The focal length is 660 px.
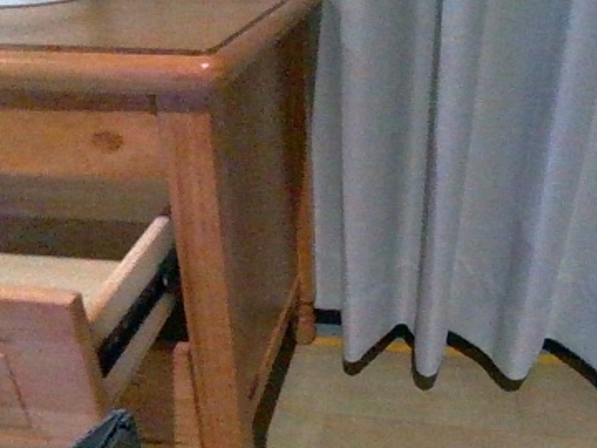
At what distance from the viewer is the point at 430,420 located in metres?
0.843

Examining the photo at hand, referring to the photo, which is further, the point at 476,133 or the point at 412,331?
the point at 412,331

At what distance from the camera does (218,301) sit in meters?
0.553

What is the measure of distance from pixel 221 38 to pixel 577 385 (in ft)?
2.269

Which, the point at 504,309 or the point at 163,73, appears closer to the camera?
the point at 163,73

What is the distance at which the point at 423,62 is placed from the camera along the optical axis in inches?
30.93

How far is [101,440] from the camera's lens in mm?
89

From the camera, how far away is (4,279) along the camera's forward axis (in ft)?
1.878

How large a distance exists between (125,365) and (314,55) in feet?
1.632

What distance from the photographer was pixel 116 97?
0.491m

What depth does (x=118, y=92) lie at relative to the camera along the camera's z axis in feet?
1.582

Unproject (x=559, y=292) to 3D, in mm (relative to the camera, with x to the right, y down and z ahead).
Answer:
(365, 96, 895)

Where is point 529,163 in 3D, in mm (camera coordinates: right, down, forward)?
(280, -73, 789)

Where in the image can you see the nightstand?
(68, 40)

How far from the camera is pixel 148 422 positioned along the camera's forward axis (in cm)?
64.3

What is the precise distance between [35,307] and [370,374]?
0.645 meters

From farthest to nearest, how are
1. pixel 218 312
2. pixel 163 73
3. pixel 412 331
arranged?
1. pixel 412 331
2. pixel 218 312
3. pixel 163 73

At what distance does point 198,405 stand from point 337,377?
0.351 metres
